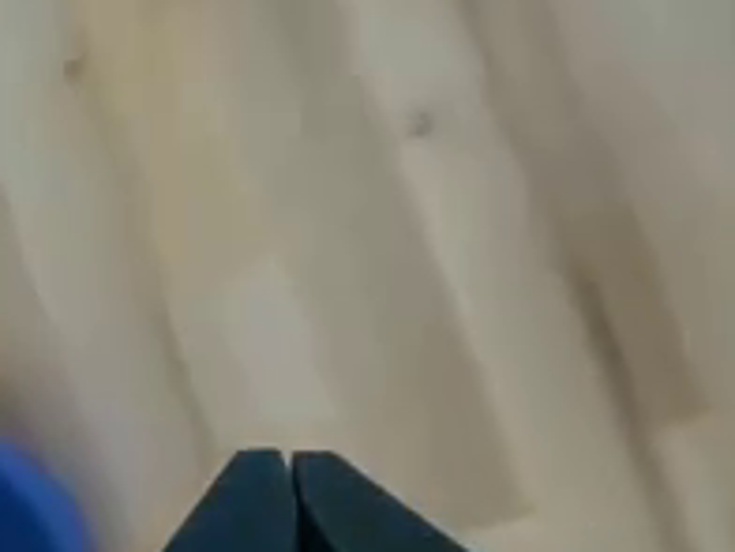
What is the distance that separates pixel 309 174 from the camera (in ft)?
1.292

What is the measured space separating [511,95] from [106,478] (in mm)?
185

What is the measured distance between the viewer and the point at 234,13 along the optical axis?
0.395m

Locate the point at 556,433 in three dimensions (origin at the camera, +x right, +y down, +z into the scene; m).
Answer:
(0.056, 0.048, 0.383)

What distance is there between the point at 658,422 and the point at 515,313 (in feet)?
0.171

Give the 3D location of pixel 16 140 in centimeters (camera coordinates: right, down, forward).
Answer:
(-12.2, -4.7, 41.4)

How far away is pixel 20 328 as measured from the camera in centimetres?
41.9

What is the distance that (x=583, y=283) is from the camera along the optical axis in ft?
1.243

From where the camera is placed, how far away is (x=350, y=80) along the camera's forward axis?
15.31 inches

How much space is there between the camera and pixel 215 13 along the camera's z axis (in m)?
0.397

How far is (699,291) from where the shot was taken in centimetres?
37.2

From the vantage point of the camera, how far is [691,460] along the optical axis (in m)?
0.376

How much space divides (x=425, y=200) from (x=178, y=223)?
3.24 inches

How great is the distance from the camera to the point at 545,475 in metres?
0.384

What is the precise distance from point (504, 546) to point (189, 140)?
16.4 cm

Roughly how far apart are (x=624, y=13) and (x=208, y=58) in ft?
0.422

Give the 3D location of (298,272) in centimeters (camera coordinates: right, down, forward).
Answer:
(-2.3, -0.1, 39.6)
